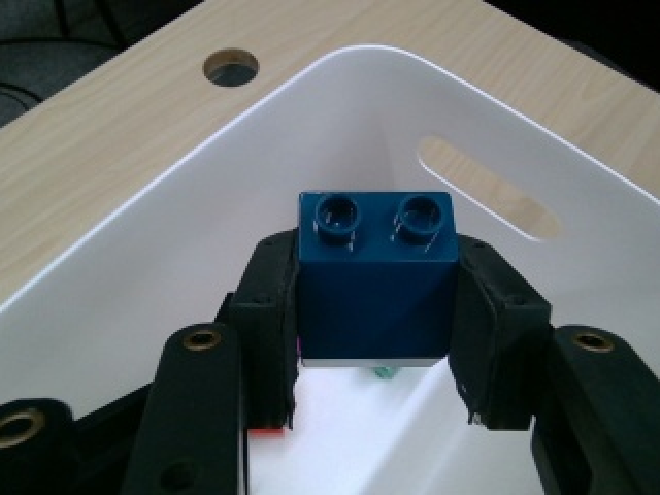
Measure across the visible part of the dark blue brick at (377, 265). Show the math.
Actual span: about 3.8 cm
Edge pixels: (377, 192), (377, 364)
Span in the image = 364 - 192 = 172 px
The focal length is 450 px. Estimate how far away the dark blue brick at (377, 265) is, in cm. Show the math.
Depth = focal length * actual span / span in the image = 450 * 3.8 / 172 = 9.9 cm
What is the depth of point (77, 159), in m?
0.346
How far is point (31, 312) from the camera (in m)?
0.151
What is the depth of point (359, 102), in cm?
23.2
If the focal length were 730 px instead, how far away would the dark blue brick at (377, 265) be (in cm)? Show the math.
Depth = focal length * actual span / span in the image = 730 * 3.8 / 172 = 16.1 cm
